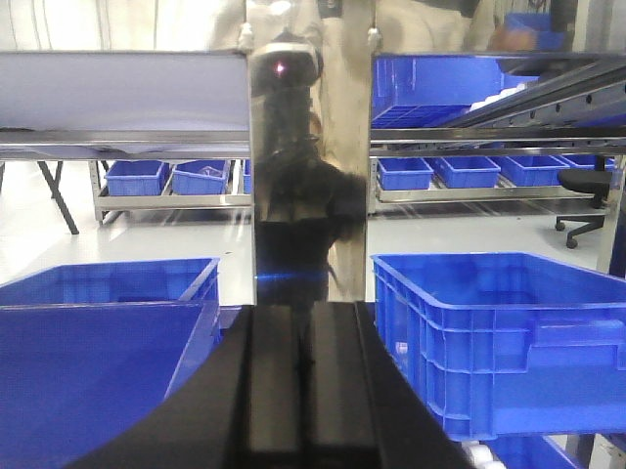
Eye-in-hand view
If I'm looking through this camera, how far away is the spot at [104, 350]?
~0.503 metres.
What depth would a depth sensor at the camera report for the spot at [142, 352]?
~0.500 metres.
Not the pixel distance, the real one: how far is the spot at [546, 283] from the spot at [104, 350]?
~0.715 metres.
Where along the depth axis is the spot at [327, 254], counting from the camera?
~0.209 metres.
